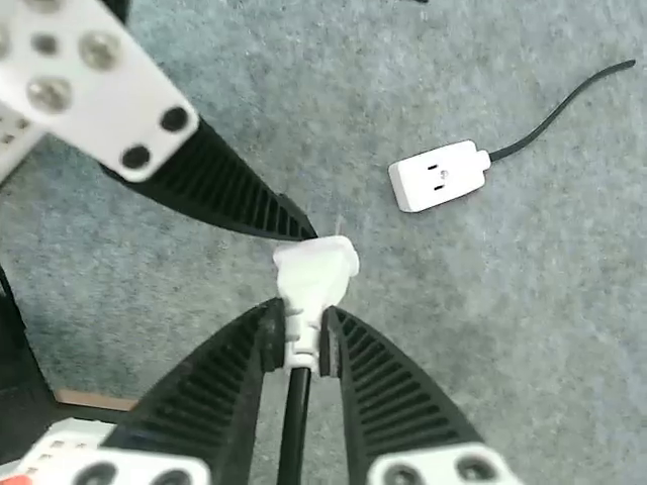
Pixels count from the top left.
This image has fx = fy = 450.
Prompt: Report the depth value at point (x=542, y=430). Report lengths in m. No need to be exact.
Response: I'd say 0.31m.

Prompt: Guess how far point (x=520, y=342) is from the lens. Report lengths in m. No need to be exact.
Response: It's roughly 0.30m from the lens.

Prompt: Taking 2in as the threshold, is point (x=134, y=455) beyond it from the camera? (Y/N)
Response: Y.

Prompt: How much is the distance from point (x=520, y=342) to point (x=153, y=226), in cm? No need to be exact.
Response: They're about 24cm apart.

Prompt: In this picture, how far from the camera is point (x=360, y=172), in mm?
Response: Maybe 266mm.

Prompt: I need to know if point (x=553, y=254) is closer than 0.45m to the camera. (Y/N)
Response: Y.

